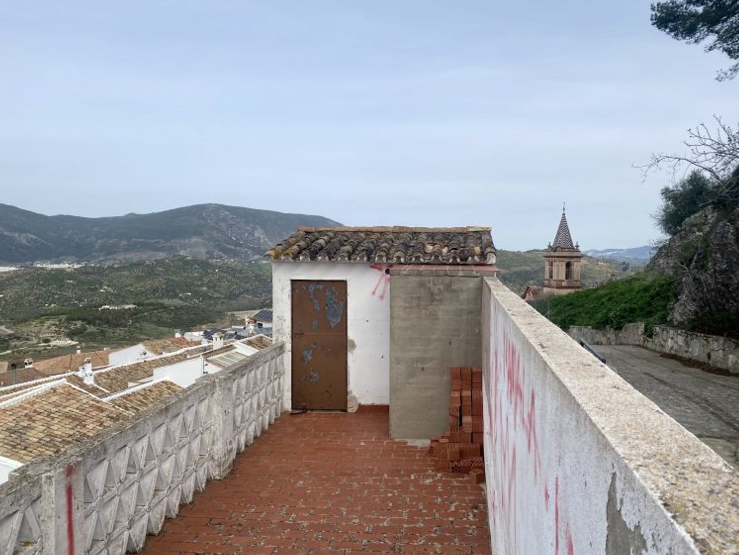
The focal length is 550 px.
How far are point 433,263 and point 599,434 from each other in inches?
284

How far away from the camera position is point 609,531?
3.84ft

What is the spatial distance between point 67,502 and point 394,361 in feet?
14.9

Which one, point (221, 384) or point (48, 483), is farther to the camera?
point (221, 384)

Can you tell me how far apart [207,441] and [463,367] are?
3.29m

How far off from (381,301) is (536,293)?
3706cm

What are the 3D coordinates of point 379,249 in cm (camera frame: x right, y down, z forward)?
(16, -46, 901)

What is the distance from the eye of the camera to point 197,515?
205 inches

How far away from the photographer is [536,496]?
7.15ft

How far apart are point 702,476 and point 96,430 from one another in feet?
42.1

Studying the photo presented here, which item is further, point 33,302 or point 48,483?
point 33,302

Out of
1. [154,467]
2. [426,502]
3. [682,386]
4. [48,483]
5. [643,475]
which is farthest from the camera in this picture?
[682,386]

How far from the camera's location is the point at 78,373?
2322 centimetres

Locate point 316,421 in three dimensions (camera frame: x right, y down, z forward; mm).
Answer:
(-794, 2172, 8247)

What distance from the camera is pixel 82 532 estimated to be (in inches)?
140

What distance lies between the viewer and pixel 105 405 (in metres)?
13.4

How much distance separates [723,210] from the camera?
1637cm

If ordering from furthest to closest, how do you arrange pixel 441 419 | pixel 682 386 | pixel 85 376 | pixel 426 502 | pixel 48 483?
pixel 85 376 → pixel 682 386 → pixel 441 419 → pixel 426 502 → pixel 48 483

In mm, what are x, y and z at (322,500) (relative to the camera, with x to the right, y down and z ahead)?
(-480, 2283, 5621)

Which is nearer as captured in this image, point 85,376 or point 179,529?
point 179,529

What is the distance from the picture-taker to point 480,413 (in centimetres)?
660

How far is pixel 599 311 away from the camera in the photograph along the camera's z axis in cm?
2509

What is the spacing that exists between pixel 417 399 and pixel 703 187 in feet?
84.2
